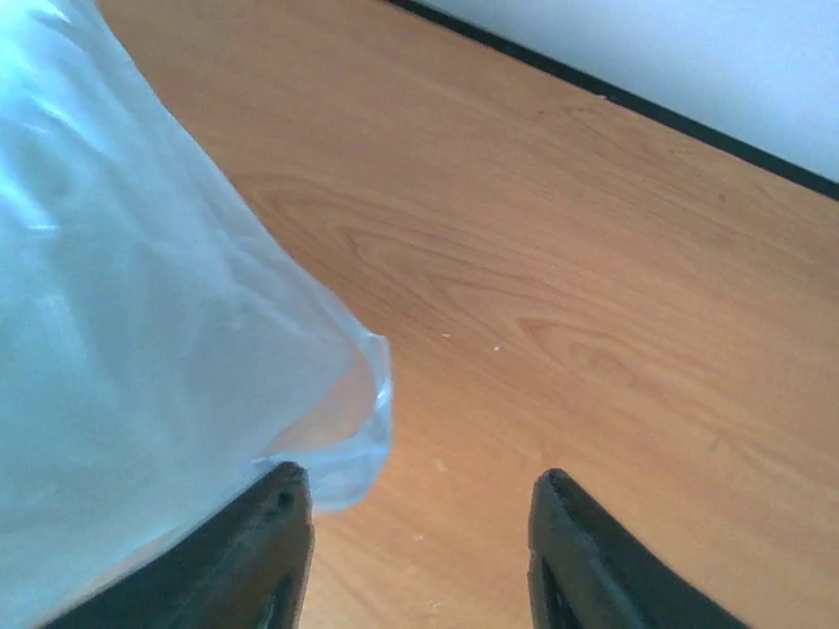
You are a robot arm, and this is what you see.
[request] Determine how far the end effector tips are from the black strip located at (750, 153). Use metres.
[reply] 0.424
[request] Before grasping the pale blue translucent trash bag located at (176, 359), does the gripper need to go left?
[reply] yep
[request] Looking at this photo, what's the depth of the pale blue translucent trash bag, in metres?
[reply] 0.283
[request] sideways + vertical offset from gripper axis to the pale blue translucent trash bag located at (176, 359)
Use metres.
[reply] 0.138 to the left and 0.081 down
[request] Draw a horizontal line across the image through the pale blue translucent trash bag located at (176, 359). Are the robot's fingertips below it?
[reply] yep
